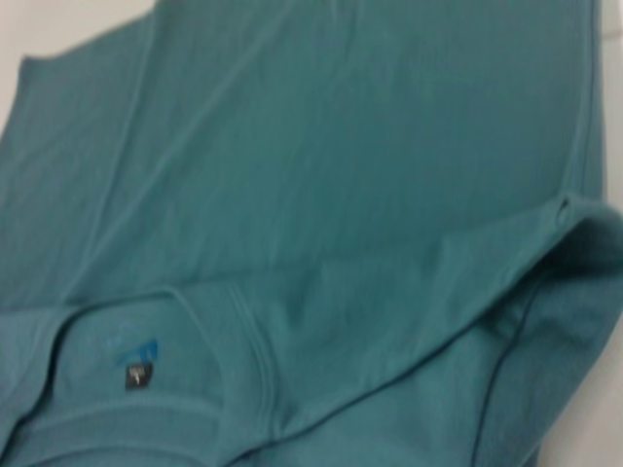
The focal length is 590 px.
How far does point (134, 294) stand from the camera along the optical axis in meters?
0.385

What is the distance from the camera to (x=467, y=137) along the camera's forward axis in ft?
1.046

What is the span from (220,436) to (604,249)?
20.2cm

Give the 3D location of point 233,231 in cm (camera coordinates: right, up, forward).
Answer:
(-5.3, 0.3, 37.0)

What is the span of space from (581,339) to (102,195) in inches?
13.99

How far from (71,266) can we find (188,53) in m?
0.201

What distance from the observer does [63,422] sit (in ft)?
1.175

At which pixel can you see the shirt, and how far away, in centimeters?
[341,164], 35.4 centimeters

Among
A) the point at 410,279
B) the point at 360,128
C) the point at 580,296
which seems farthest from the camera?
the point at 360,128

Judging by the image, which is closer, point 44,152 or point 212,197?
point 212,197

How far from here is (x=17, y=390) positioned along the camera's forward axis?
0.393m

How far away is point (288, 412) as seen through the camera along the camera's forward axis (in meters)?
0.286

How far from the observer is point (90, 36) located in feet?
1.995

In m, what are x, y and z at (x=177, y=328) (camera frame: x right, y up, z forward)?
(-0.083, -0.055, 0.353)

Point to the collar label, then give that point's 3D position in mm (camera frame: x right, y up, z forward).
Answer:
(139, 376), at (-104, -82, 348)

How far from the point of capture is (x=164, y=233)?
0.400 m

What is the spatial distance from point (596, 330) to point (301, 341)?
13.8 cm

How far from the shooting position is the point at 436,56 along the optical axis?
0.360 m

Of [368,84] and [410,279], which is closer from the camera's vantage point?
[410,279]
